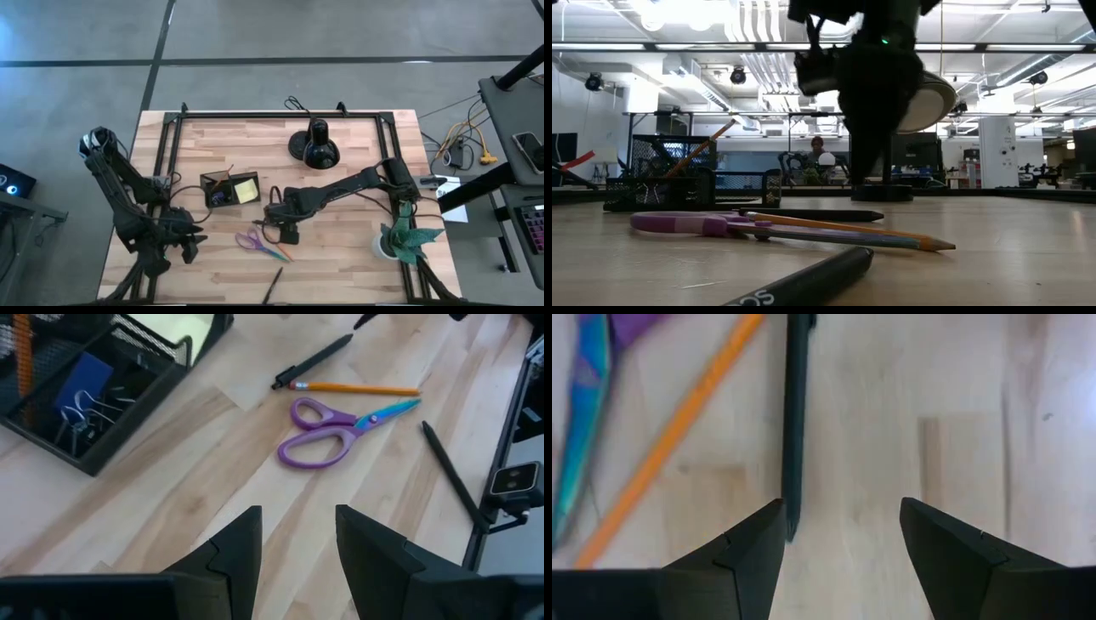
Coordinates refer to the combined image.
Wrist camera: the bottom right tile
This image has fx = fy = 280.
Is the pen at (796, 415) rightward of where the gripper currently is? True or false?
false

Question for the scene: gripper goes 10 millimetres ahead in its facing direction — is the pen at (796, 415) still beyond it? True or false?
true

